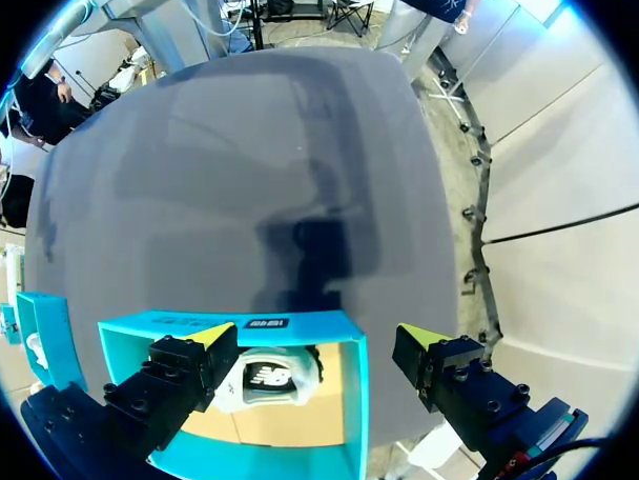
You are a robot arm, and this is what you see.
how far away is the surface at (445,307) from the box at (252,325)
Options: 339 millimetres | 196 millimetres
339 millimetres
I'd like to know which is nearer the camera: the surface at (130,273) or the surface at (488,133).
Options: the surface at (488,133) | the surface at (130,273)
the surface at (130,273)
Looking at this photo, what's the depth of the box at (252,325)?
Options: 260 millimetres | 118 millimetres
260 millimetres
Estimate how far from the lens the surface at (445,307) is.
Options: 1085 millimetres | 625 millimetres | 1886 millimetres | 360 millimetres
360 millimetres
